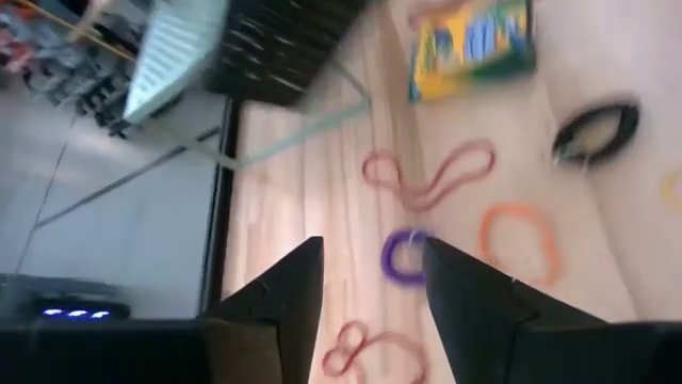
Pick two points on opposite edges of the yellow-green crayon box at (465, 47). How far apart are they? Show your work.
True span ~ 10.1 cm
Opposite edges: (413, 63), (531, 28)
Span in the image = sqrt((531 - 413)**2 + (63 - 28)**2) = 123 px
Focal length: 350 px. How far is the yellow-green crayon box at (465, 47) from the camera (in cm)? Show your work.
Distance = focal length * true span / span in the image = 350 * 10.1 / 123 = 28.7 cm
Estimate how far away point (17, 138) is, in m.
3.363
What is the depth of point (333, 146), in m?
0.394
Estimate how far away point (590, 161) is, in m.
0.238
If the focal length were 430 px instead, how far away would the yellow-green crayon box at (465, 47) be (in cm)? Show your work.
Distance = focal length * true span / span in the image = 430 * 10.1 / 123 = 35.3 cm
